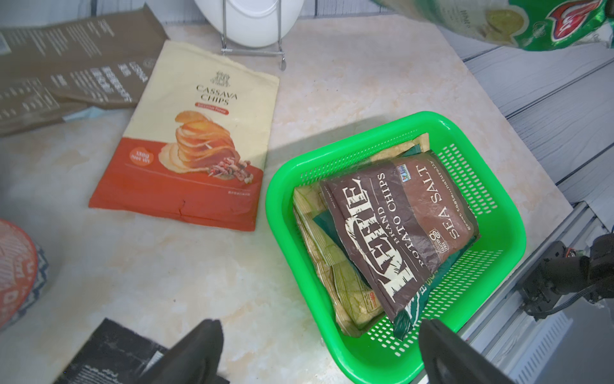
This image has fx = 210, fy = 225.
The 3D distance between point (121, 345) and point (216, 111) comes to 307 mm.
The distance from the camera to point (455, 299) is 279 mm.
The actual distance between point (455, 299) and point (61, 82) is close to 587 mm.
